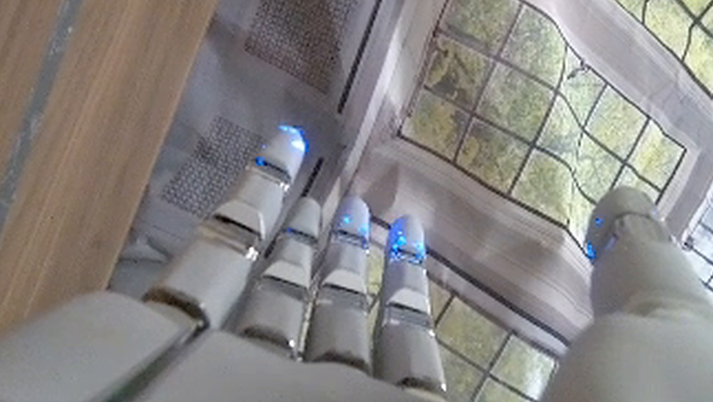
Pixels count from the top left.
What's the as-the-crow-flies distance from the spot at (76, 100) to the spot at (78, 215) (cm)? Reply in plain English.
The distance separating the spot at (76, 100) and the spot at (78, 215) is roughly 10.9 cm.
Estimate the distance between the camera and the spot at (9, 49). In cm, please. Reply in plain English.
The depth of the spot at (9, 49) is 25.8 cm.
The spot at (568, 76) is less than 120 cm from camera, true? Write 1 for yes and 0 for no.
1
